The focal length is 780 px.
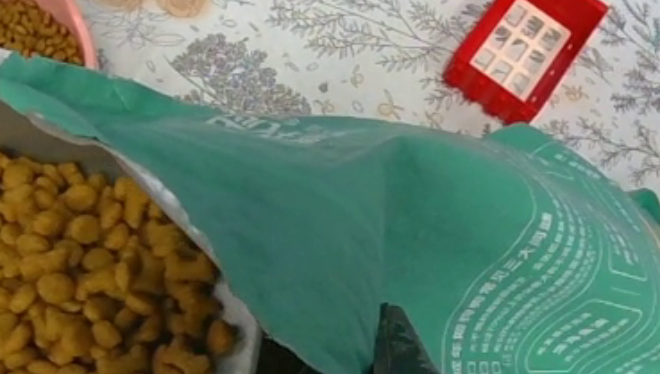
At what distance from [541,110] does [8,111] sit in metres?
0.361

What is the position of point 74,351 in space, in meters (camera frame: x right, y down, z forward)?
(-0.050, 0.033, 0.154)

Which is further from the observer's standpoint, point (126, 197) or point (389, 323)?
point (126, 197)

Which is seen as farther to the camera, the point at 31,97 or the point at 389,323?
the point at 31,97

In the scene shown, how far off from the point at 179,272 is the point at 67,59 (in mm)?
325

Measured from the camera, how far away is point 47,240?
162 mm

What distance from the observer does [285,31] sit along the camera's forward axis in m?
0.507

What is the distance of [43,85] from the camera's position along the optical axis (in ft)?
0.560

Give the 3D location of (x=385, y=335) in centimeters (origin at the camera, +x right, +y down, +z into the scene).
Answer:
(0.9, 2.4, 12.5)

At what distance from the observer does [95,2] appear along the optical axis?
49.9cm

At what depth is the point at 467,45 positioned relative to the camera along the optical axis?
499mm

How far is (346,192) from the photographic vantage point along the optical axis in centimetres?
14.1

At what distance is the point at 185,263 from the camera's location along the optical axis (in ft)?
0.518

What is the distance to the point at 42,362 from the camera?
0.158m

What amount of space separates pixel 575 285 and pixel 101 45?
393 mm

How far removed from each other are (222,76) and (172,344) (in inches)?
13.84

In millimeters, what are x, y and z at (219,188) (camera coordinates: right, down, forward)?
(-18, 0, 130)

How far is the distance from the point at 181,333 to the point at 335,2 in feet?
1.283

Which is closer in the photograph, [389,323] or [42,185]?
[389,323]

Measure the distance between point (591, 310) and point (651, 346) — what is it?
19 mm

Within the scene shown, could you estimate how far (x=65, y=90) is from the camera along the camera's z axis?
0.562ft
